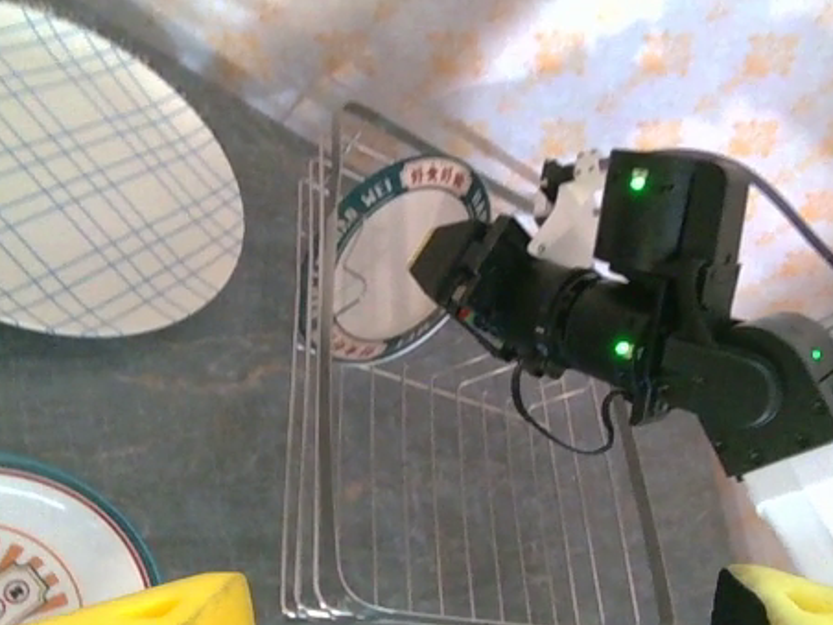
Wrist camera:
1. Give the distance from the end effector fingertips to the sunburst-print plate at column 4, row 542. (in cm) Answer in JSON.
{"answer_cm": 37.0}
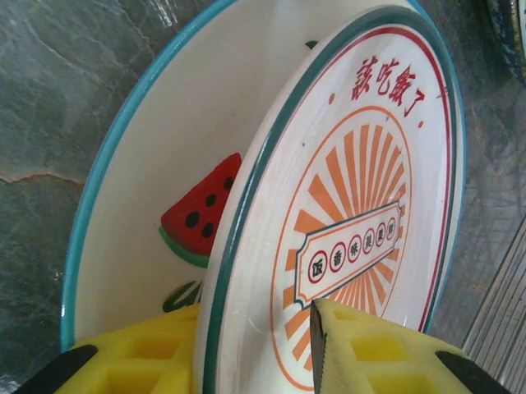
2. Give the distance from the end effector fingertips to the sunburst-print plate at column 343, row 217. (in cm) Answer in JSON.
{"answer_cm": 5.0}
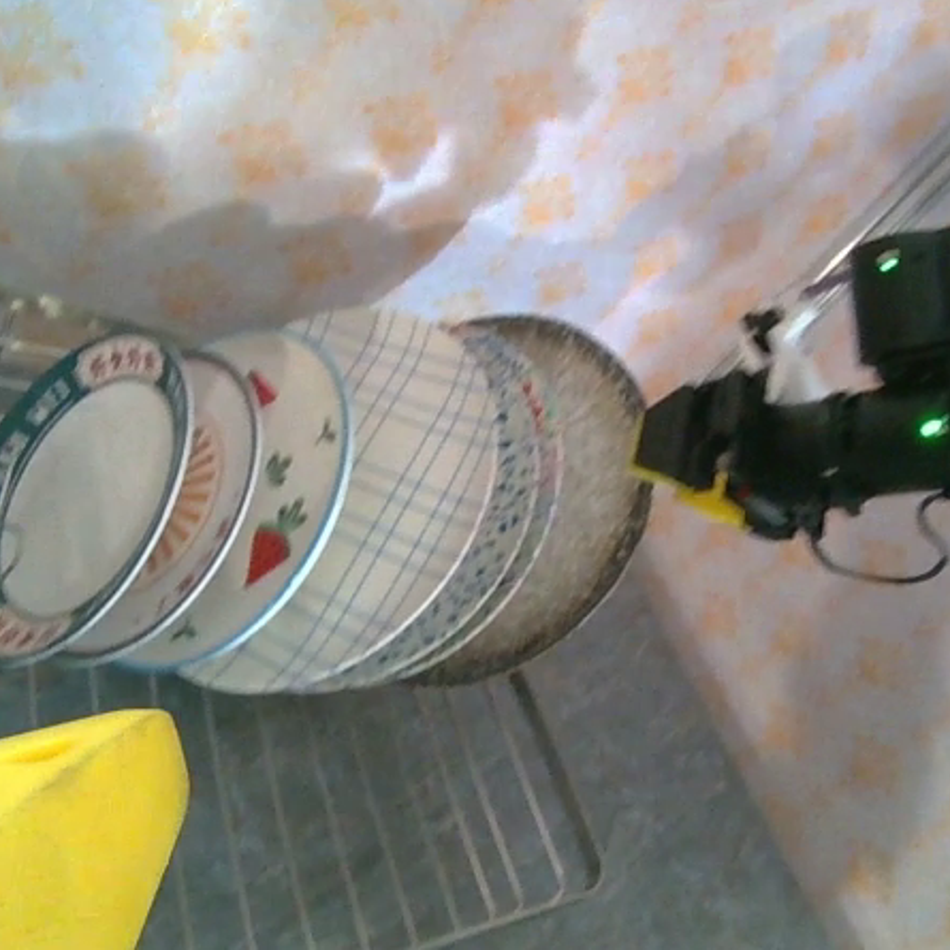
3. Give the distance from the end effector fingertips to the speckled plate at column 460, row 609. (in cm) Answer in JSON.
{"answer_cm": 37.7}
